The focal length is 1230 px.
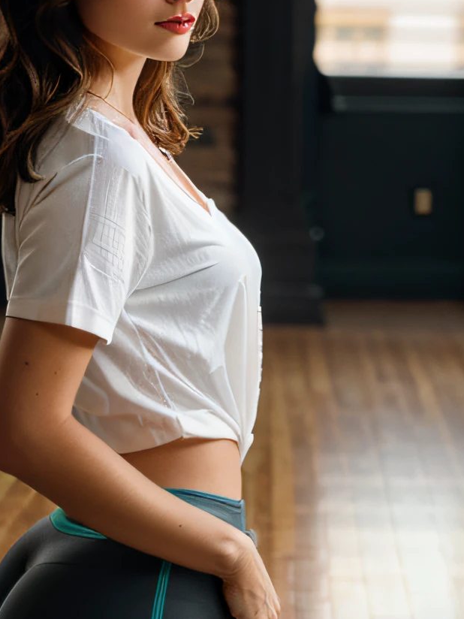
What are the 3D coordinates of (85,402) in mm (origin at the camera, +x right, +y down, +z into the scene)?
(-136, 86, 1131)

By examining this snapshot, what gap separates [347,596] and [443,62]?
3.76 m

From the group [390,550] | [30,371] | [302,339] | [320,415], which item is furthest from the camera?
[302,339]

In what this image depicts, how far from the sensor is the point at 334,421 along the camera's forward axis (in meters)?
4.29

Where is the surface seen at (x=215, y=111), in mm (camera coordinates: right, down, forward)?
(-80, -938, 5784)

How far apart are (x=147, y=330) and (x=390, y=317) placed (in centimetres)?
483

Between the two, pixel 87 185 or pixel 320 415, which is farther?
pixel 320 415

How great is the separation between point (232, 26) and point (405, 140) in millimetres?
1069

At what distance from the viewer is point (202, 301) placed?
3.68 ft

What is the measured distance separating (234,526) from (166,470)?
0.08 meters

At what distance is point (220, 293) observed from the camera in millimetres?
1129

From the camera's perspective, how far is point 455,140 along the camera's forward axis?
6.12 metres

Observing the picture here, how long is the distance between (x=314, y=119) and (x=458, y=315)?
1192mm

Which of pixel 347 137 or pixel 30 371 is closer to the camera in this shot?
pixel 30 371

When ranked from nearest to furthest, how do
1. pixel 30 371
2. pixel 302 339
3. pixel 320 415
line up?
pixel 30 371
pixel 320 415
pixel 302 339

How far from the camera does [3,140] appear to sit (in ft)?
3.66

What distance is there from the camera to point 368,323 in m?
5.74

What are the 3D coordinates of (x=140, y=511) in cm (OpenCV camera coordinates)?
(-8, 17, 106)

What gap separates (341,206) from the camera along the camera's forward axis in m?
6.18

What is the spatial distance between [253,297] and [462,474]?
2722mm

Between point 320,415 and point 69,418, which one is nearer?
point 69,418

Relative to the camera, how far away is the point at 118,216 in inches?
40.5

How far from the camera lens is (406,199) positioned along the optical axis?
6169 millimetres
